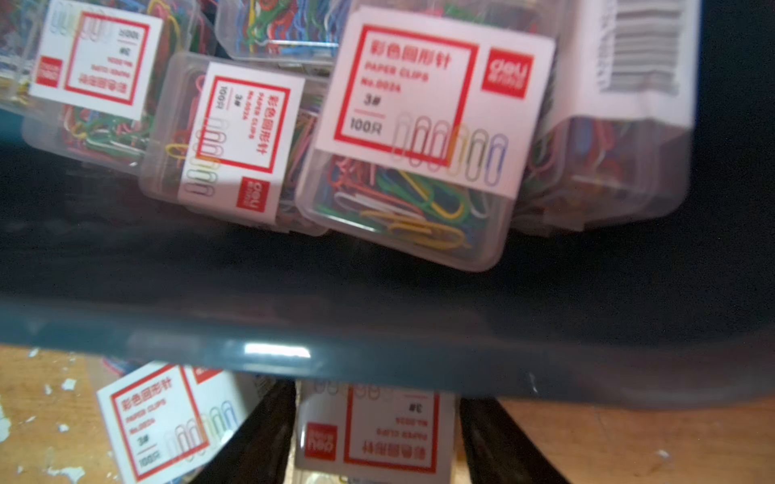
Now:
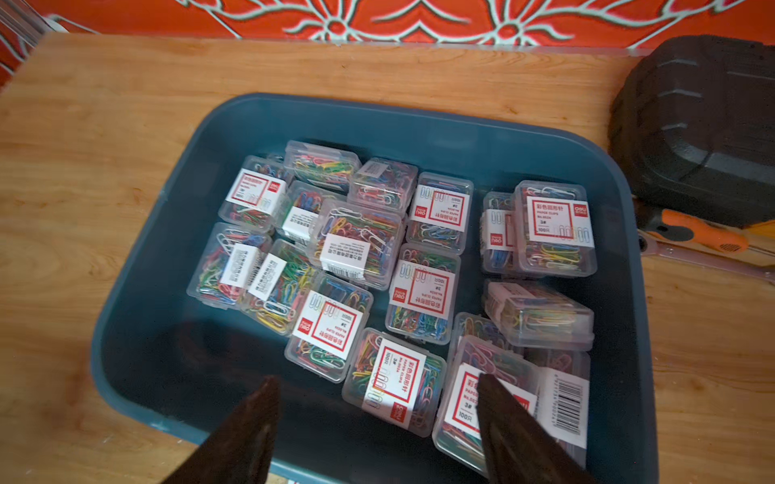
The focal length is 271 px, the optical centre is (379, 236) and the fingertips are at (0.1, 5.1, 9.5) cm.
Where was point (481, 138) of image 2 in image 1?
out of view
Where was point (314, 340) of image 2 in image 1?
[72, 95]
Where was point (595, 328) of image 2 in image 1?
out of view
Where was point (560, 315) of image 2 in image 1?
out of view
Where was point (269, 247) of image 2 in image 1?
out of view
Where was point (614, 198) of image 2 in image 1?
out of view
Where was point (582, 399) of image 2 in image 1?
[684, 9]
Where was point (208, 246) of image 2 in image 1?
out of view
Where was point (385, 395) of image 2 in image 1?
[222, 168]
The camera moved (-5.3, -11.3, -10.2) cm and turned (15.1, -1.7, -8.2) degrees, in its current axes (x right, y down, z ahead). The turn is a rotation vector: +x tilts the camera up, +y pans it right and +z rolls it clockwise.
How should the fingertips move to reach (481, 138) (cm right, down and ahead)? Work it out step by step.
Same point in image 1: out of view, so can't triangulate
Depth ≈ 23.2 cm
Right of the camera ≈ 8.7 cm
Down from the camera ≈ -7.9 cm
From the fingertips = (right, down, depth) - fingertips = (8.7, -7.9, 23.2) - (0.1, 5.1, 9.5) = (8.6, -13.0, 13.7) cm
If I closed now, would that point be between the fingertips? no
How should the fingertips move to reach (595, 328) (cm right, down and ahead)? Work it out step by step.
Same point in image 1: out of view, so can't triangulate
Depth ≈ 19.1 cm
Right of the camera ≈ 15.3 cm
Down from the camera ≈ 6.0 cm
From the fingertips = (right, down, depth) - fingertips = (15.3, 6.0, 19.1) - (0.1, 5.1, 9.5) = (15.2, 0.9, 9.6) cm
If I closed now, would that point be between the fingertips? no
